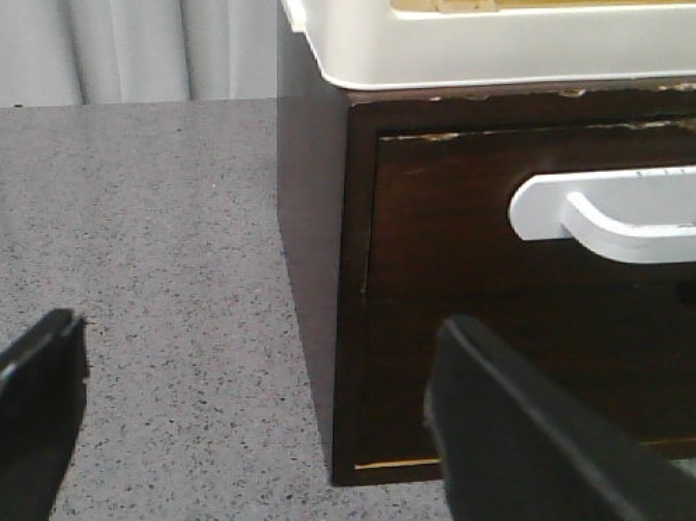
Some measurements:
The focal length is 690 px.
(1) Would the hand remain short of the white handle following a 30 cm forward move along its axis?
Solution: no
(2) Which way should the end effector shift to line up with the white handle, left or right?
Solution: right
